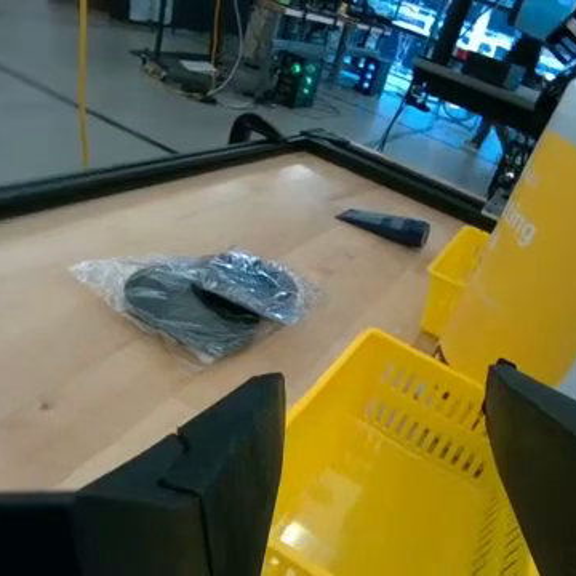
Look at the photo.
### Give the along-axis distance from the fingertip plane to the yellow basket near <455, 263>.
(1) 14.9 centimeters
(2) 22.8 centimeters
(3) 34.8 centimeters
3

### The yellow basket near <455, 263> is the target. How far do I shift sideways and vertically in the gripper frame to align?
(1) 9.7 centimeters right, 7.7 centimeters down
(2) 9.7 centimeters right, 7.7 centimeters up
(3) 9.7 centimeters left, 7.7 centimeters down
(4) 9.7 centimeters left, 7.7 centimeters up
1

